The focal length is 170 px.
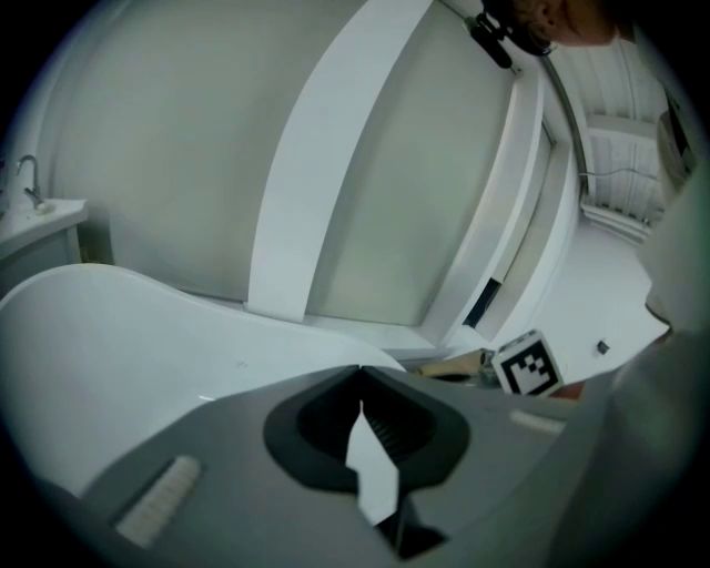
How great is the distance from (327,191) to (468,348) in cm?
147.6

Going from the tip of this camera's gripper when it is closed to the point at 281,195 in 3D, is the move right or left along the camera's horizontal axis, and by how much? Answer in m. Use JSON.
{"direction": "left", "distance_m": 0.221}

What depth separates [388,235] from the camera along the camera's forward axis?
0.759 metres

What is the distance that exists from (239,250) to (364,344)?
0.638 meters

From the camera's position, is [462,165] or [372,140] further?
[462,165]

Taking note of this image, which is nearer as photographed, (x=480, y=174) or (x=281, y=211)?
(x=281, y=211)

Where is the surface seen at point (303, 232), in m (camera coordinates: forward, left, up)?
(0.481, 0.163, 0.155)

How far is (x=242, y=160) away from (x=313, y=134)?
0.298 m

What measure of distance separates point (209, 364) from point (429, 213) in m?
1.169

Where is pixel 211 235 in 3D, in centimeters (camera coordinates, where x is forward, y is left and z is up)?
(51.5, 56.6, 18.6)

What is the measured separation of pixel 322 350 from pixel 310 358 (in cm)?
6.4

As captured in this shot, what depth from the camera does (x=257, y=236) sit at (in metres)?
0.444

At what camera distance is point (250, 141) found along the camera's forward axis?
1.373 feet

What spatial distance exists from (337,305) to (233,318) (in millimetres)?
486

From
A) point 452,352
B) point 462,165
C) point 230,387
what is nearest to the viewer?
point 230,387

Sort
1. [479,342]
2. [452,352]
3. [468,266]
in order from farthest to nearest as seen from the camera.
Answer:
[479,342]
[452,352]
[468,266]

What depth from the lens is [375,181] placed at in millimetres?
626

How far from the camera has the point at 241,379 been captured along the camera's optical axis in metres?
0.540

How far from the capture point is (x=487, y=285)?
143.9 cm

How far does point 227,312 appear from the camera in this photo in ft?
1.581

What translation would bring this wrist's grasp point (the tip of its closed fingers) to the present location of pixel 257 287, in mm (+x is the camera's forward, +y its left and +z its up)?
(402, 341, 39)

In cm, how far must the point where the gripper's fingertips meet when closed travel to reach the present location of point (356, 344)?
58.6

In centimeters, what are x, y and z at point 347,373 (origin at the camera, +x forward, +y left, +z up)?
(9.8, 0.6, -5.6)

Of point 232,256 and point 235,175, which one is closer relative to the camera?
point 235,175

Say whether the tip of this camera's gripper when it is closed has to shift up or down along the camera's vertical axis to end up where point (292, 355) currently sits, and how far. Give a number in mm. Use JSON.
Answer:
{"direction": "down", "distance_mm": 228}

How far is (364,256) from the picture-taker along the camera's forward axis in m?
0.771

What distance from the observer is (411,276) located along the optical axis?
0.916 metres
